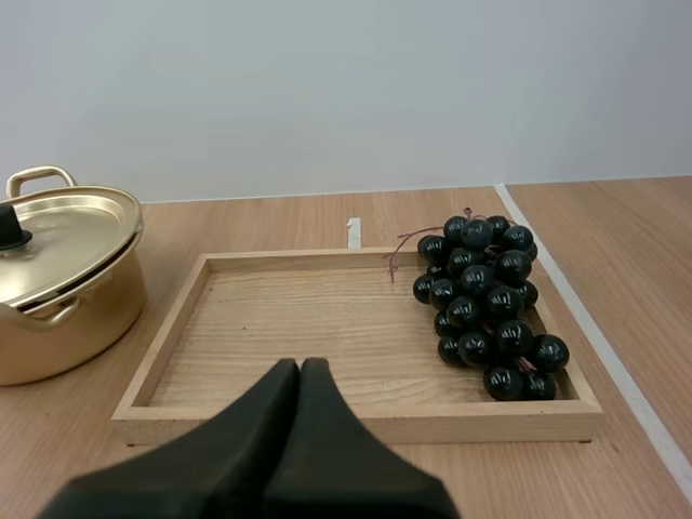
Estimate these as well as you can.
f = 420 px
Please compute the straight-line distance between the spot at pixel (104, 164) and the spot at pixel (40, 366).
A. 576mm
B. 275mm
B
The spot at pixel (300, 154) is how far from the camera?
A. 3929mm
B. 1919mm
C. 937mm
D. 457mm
D
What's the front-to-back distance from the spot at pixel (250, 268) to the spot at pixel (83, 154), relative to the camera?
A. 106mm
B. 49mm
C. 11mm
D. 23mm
A
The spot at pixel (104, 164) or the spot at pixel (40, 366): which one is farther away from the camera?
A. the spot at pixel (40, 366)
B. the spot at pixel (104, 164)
B
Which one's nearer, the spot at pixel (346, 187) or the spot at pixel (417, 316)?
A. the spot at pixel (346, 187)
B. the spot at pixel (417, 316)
B
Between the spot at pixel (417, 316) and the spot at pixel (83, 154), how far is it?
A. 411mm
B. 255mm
A
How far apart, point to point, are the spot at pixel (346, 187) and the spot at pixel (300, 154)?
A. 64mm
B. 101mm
A
